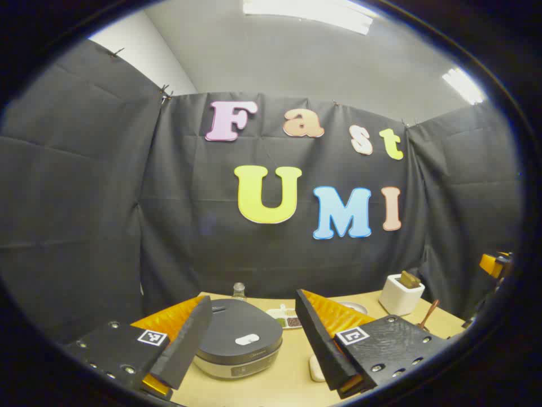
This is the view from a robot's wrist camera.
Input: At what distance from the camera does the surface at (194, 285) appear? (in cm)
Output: ~81.8 cm
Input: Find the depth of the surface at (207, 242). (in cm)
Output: ~84.9 cm
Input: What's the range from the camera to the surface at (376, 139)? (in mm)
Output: ~1038 mm
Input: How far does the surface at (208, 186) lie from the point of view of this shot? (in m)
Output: ~0.883 m
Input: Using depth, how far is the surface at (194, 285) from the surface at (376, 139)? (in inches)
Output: ~61.2 in
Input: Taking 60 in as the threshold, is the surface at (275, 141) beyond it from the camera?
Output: no
